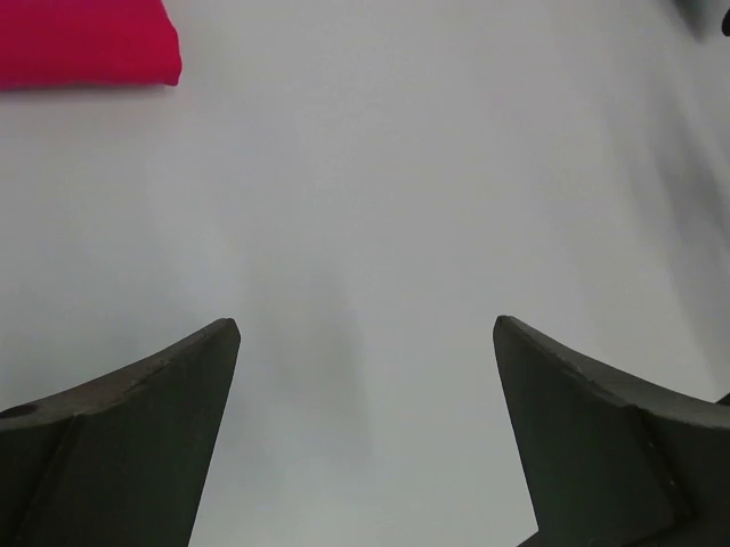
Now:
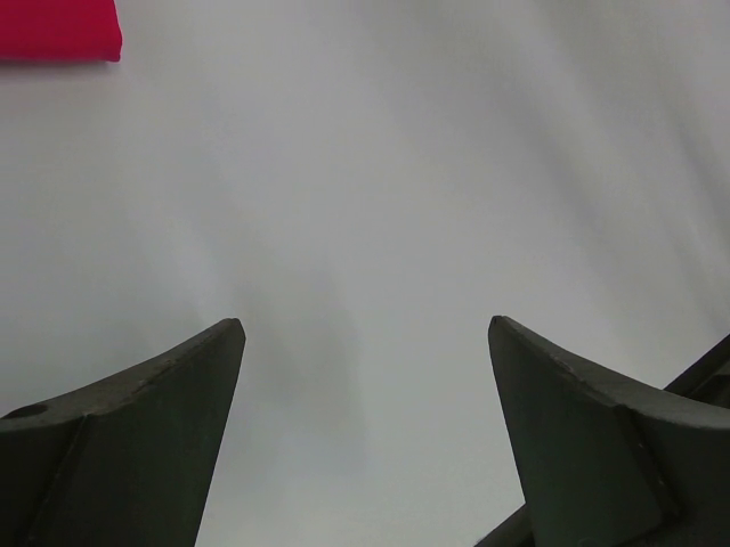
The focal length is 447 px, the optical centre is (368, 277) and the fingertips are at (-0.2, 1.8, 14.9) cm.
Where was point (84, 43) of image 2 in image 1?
[149, 69]
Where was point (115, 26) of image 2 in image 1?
[176, 54]
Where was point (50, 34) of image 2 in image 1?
[120, 61]
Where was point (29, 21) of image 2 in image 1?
[104, 50]
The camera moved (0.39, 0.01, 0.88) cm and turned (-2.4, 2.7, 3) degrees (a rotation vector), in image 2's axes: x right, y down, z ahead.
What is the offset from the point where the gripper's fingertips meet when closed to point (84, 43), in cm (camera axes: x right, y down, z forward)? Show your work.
In image 1: (149, 69)
Lens distortion: small
Corrected for the turn = (149, 69) rotated by (2.4, -2.7, -3) degrees = (106, 53)
Disparity in x = 106 - 84 = 22 px
Pixels from centre = 106 - 368 = -262 px
Depth = (focal length * move right - pixels from centre * move ahead) / disparity = (447 * 0.39 - (-262) * 0.88) / 22 = (174.33 - (-230.56)) / 22 = 404.89 / 22 = 18.4 cm
Right of the camera = (x - centre x) * depth / focal length = (84 - 368) * 18.4 / 447 = -11.7 cm
Down from the camera = (y - centre y) * depth / focal length = (43 - 277) * 18.4 / 447 = -9.6 cm
Offset = (right, down, depth) - fingertips = (-11.7, -9.6, 18.4) - (-0.2, 1.8, 14.9) = (-11.5, -11.4, 3.5) cm
Between the fingers? no
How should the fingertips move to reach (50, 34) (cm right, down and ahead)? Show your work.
In image 1: (120, 61)
Lens distortion: small
Corrected for the turn = (120, 61) rotated by (2.4, -2.7, -3) degrees = (74, 45)
Disparity in x = 74 - 50 = 24 px
Pixels from centre = 74 - 368 = -294 px
Depth = (focal length * move right - pixels from centre * move ahead) / disparity = (447 * 0.39 - (-294) * 0.88) / 24 = (174.33 - (-258.72)) / 24 = 433.05 / 24 = 18.0 cm
Right of the camera: about -13.0 cm
Down from the camera: about -9.9 cm
Offset = (right, down, depth) - fingertips = (-13.0, -9.9, 18.0) - (-0.2, 1.8, 14.9) = (-12.8, -11.7, 3.1) cm
Between the fingers? no
